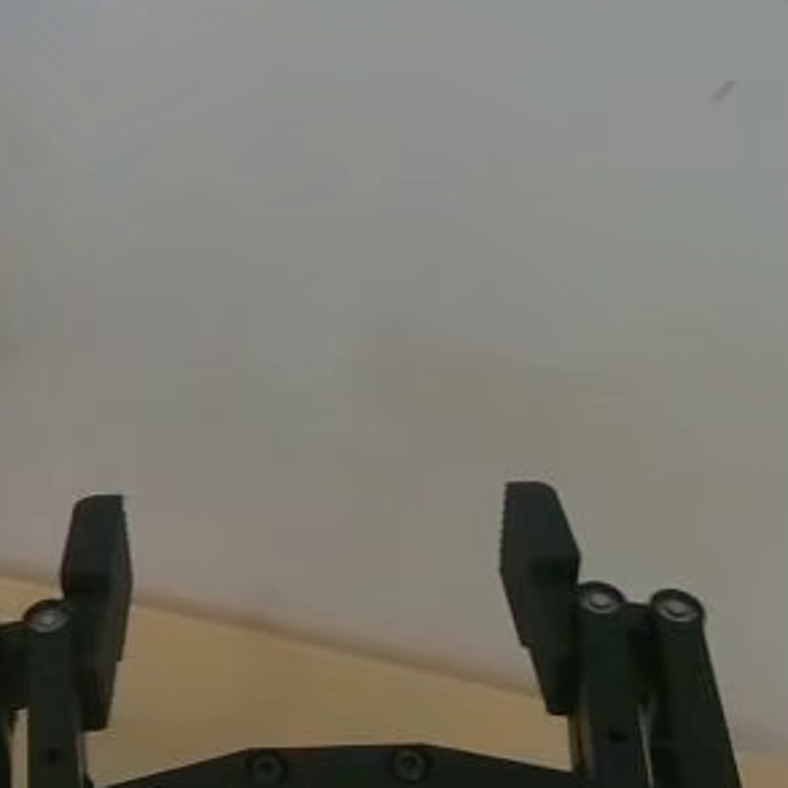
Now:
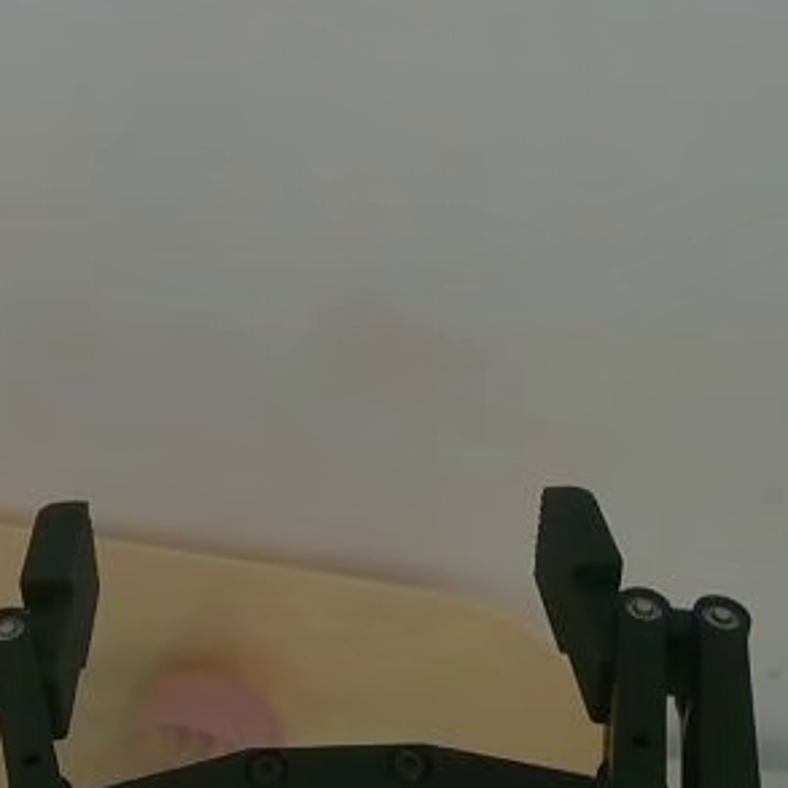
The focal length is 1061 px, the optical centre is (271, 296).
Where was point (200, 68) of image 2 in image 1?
[555, 230]
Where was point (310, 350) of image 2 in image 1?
[634, 505]
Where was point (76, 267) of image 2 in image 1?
[405, 411]
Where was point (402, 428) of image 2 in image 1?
[723, 590]
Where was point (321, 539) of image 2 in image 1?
hidden
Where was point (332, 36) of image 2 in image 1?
[696, 205]
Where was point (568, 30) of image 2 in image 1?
out of view
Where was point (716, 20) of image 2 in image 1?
out of view
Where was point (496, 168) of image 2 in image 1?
out of view
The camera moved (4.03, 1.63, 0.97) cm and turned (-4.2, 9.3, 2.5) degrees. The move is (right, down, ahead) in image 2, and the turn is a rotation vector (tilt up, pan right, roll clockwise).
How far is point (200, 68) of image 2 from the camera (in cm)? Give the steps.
Same point in image 1: (555, 230)
Lens distortion: small
With the camera's turn undone = (555, 230) rotated by (4.2, -9.3, -2.5) degrees = (373, 146)
Shift in x = 373 − 200 = 173 px
Pixels from centre = 373 − 271 = 102 px
Depth = (focal length × move right − pixels from centre × move ahead) ÷ shift = (1061 × 4.03 − 102 × 0.97) ÷ 173 = (4275.83 − 98.94) ÷ 173 = 4176.89 ÷ 173 = 24.1 cm
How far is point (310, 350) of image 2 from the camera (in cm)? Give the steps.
Same point in image 1: (634, 505)
Lens distortion: small
With the camera's turn undone = (634, 505) rotated by (4.2, -9.3, -2.5) degrees = (454, 407)
Shift in x = 454 − 310 = 144 px
Pixels from centre = 454 − 271 = 183 px
Depth = (focal length × move right − pixels from centre × move ahead) ÷ shift = (1061 × 4.03 − 183 × 0.97) ÷ 144 = (4275.83 − 177.51) ÷ 144 = 4098.32 ÷ 144 = 28.5 cm
